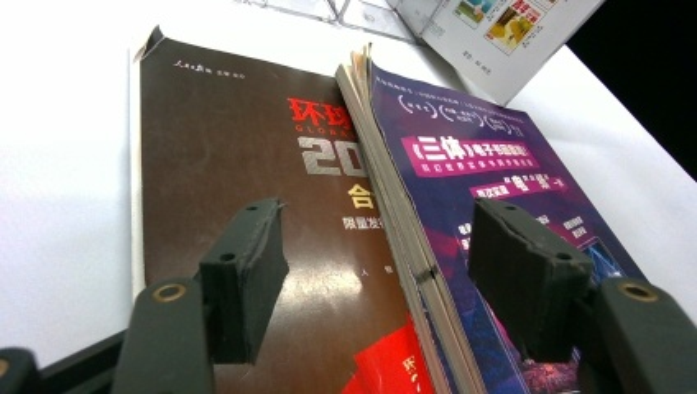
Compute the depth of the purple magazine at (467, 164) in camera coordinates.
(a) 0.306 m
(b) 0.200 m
b
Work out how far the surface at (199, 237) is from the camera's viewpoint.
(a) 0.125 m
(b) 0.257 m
a
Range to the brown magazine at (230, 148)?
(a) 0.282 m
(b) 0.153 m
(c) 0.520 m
b
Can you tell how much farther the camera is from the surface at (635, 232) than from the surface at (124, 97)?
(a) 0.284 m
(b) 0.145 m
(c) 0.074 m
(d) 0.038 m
b
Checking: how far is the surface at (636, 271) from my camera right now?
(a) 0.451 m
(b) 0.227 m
b
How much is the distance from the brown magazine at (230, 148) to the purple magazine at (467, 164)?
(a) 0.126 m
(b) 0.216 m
a
